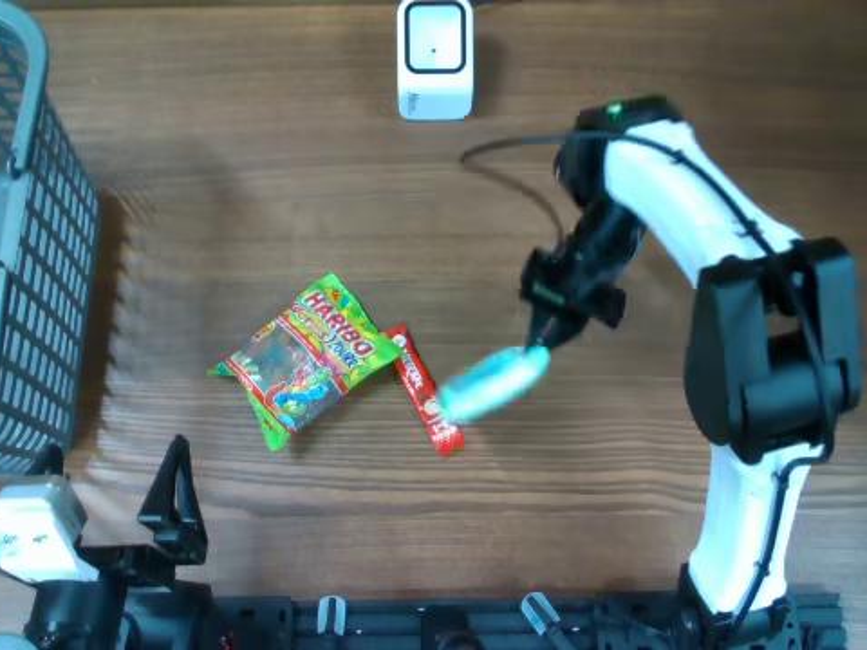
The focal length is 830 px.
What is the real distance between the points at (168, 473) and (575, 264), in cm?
39.8
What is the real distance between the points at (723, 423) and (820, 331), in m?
0.08
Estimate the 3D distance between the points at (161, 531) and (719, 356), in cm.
37.8
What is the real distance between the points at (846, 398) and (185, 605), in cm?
53.0
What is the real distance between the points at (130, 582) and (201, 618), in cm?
15.8
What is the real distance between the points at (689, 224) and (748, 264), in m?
0.06
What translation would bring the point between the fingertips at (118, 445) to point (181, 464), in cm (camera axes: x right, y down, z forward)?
5.1, 1.2, -1.6
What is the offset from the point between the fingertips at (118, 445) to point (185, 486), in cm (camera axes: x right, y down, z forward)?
5.5, 2.7, -1.9
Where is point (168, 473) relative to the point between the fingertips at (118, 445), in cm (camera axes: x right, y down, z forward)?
5.1, 1.3, -4.6
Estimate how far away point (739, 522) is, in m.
0.60
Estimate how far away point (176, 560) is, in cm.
57.9
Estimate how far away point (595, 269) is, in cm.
74.2
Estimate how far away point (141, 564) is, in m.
0.53
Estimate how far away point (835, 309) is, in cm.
50.8
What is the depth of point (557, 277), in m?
0.77
